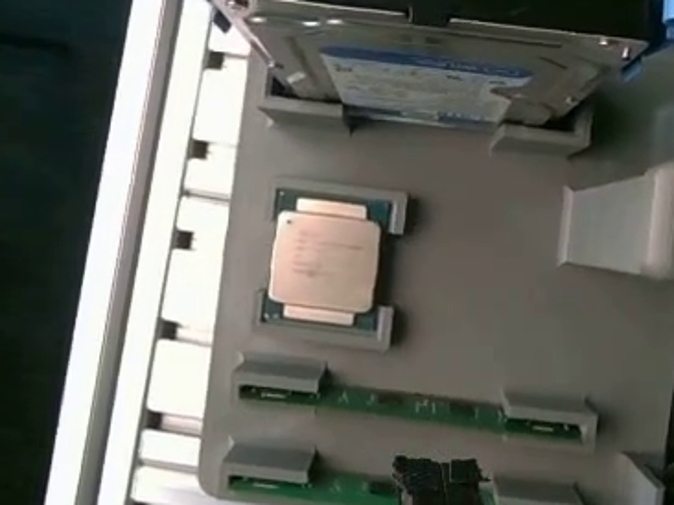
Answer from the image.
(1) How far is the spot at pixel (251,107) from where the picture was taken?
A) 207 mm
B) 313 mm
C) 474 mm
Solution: B
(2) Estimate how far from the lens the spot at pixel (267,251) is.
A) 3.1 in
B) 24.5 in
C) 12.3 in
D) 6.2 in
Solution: C
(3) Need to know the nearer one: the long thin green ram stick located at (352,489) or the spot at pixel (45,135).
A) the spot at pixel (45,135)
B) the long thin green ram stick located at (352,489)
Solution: B
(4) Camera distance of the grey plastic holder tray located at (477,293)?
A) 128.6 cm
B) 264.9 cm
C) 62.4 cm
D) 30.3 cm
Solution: D
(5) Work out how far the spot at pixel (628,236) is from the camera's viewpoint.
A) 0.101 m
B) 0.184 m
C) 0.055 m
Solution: B
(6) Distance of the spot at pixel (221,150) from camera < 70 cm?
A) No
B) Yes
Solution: B
